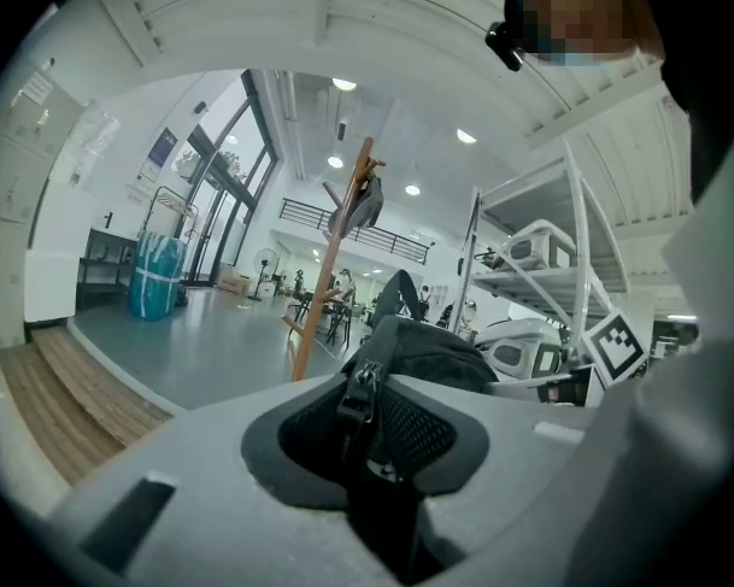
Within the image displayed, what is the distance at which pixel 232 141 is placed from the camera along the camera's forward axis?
250.0 centimetres

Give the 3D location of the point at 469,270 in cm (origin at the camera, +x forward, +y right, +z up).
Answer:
(89.3, 54.2, 11.8)

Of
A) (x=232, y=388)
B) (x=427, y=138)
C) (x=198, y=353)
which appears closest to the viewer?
(x=232, y=388)

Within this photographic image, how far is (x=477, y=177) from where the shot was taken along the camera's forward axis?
4.061 metres

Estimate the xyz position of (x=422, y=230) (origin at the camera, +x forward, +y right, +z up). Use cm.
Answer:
(632.5, 203.8, 228.7)

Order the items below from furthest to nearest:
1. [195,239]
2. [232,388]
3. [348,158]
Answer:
[348,158], [195,239], [232,388]

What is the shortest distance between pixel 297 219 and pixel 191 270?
3.701 metres

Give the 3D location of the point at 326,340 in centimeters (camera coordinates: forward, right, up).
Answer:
(294.3, -67.8, -78.6)

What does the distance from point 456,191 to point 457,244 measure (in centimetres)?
198.8

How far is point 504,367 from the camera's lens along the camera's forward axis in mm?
593

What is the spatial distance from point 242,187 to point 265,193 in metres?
1.197

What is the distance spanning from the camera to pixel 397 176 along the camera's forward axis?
4927 millimetres

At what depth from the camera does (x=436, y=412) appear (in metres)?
0.065

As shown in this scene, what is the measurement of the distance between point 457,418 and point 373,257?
611.8 centimetres

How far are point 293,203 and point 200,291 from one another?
4.118m

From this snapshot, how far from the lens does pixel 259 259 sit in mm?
4453

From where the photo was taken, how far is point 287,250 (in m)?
5.713

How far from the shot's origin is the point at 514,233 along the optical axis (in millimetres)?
992

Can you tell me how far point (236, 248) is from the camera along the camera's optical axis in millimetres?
4374

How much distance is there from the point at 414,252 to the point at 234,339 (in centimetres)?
578.3

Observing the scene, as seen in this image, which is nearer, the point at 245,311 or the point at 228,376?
the point at 228,376

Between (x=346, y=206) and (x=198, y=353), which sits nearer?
(x=346, y=206)

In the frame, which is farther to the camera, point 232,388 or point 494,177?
point 494,177
